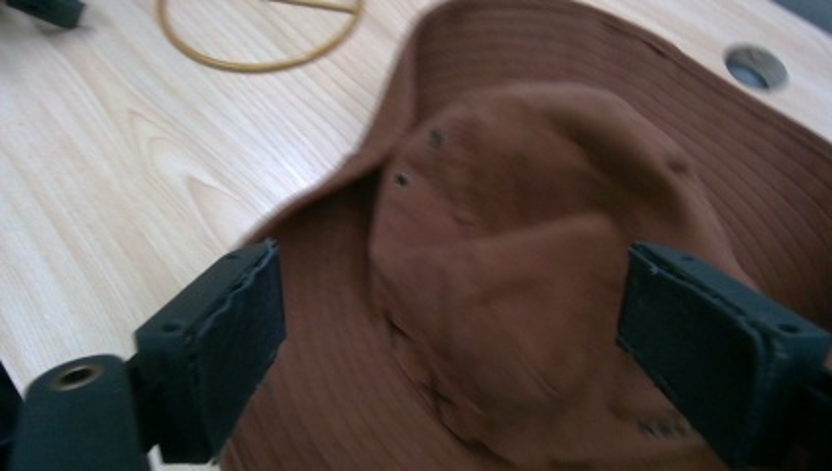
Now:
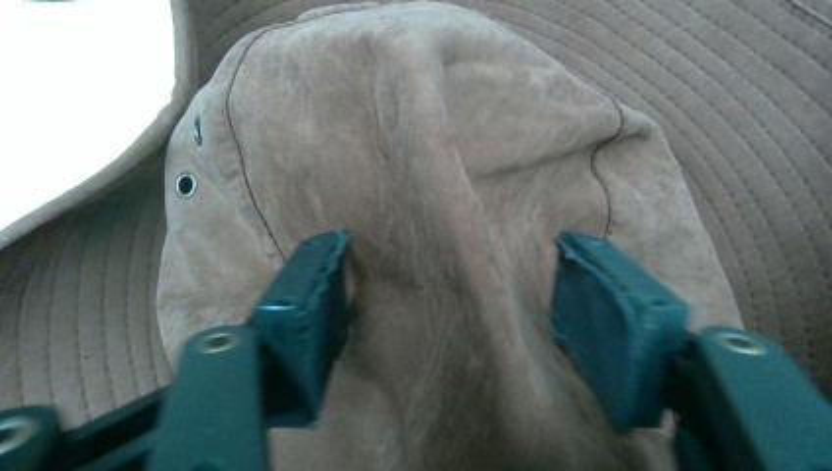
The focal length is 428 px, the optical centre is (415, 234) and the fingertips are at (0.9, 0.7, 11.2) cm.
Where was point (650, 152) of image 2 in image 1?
[690, 180]
